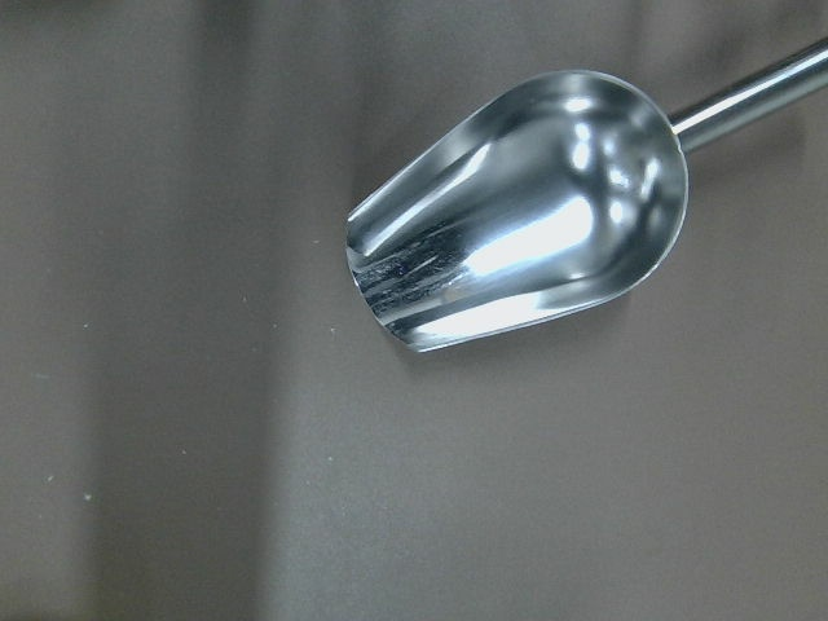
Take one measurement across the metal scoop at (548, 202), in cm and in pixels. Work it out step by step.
True span ≈ 18.7 cm
Edge pixels: (373, 312), (755, 74)
Apparent span = √((755 − 373)² + (312 − 74)²) = 450 px
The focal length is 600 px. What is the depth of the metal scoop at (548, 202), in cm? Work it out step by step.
Depth = focal length × true span / apparent span = 600 × 18.7 / 450 = 24.9 cm
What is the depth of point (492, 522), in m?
0.296
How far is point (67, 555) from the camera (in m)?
0.289
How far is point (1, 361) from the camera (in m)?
0.279
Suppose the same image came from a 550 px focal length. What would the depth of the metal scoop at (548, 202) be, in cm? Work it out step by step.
Depth = focal length × true span / apparent span = 550 × 18.7 / 450 = 22.9 cm
